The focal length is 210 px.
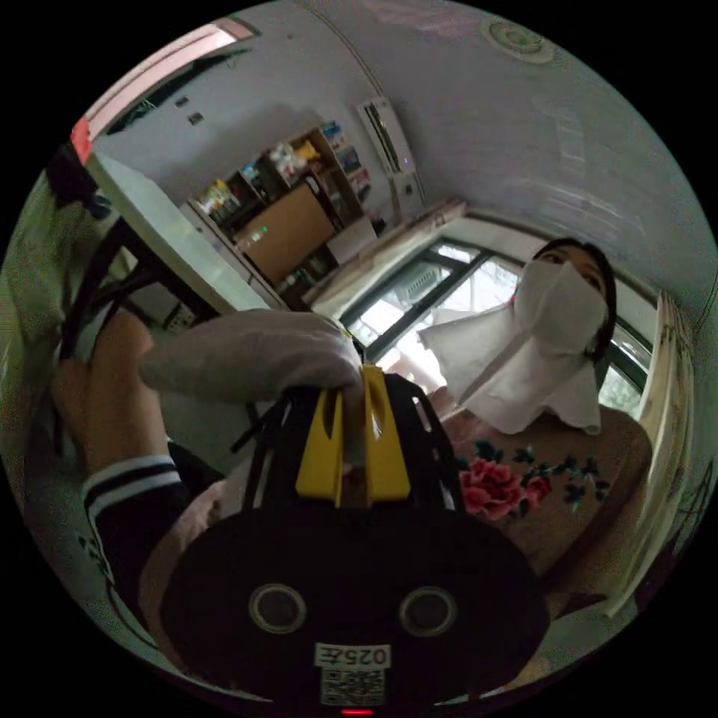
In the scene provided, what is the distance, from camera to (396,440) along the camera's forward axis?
0.08 metres

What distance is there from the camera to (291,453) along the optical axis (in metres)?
0.07

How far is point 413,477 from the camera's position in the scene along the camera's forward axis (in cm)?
6.4

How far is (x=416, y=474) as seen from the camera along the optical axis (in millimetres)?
64

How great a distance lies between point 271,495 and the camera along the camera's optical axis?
5.6 centimetres

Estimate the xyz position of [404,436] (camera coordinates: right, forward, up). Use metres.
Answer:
(0.016, 0.078, -0.027)

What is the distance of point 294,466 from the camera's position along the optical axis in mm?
66

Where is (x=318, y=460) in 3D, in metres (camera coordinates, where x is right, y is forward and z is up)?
(-0.016, 0.069, -0.033)

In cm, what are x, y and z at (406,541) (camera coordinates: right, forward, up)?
(1.1, 4.2, -4.5)

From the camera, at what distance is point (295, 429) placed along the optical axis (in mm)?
80

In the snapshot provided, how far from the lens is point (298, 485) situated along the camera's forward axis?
6.0 cm

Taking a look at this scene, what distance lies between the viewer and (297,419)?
0.08 m
